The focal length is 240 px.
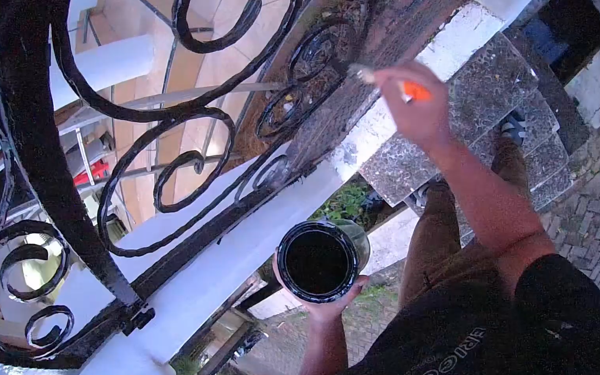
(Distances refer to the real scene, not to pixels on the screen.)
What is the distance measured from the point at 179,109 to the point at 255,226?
589mm

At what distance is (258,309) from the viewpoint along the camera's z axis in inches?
163.94

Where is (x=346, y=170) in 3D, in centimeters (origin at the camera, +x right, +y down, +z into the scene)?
(20.1, -7.7, 104.3)

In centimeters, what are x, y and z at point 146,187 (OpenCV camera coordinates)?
(-156.1, -4.8, 210.6)

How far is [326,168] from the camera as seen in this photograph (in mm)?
1033

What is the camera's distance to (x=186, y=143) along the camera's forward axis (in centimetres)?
157.0

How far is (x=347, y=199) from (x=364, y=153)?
1.30m

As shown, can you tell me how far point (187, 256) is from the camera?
0.49 meters

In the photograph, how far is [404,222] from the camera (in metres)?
1.78

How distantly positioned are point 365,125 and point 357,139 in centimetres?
6.9

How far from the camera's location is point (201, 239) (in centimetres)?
51.1

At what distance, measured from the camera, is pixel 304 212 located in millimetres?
925

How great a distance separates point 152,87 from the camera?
113.0cm

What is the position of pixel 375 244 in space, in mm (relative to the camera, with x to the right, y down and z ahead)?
(649, 485, 1979)

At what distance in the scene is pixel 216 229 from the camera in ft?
1.81
